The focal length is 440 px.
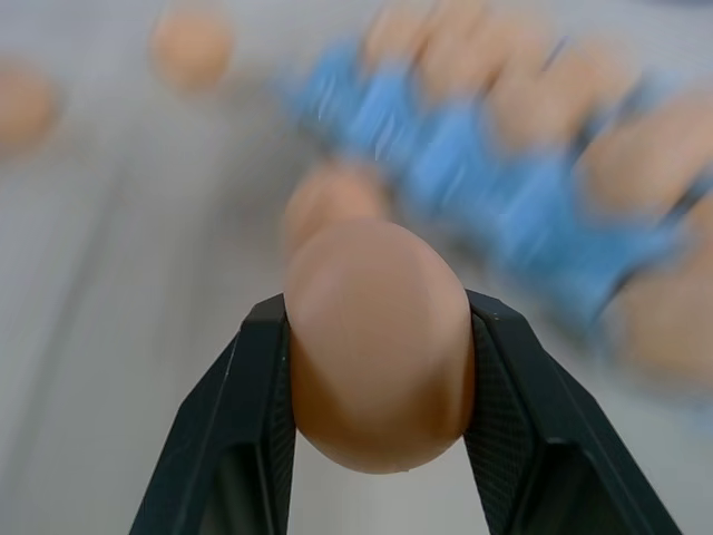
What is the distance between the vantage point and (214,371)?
66mm

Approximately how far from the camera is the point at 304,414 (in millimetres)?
75

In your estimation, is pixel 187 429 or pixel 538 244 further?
pixel 538 244

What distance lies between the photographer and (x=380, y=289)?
0.074m

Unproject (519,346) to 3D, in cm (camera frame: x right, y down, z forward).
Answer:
(2.6, 1.3, 6.9)

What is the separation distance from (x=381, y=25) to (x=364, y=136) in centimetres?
7.1

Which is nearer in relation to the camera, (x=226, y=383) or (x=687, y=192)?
(x=226, y=383)

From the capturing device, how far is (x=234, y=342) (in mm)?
72

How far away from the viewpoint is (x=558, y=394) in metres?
0.061

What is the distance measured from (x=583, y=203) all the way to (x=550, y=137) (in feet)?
0.110

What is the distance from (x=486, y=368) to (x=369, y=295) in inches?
0.88

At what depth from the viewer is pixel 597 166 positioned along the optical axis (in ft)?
0.572

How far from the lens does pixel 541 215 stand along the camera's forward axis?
0.177m

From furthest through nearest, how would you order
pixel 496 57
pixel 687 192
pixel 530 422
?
pixel 496 57
pixel 687 192
pixel 530 422

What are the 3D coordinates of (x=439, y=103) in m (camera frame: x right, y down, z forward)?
(0.042, -0.077, 0.210)

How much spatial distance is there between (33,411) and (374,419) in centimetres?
14.1

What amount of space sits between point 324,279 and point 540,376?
0.037 meters

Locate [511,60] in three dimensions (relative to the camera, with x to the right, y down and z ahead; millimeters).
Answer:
(83, -105, 226)

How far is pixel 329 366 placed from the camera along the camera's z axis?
73mm

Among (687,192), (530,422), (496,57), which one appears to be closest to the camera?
(530,422)

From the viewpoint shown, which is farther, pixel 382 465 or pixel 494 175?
pixel 494 175

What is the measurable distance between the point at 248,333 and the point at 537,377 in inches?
1.77

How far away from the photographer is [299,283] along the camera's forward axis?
0.259ft
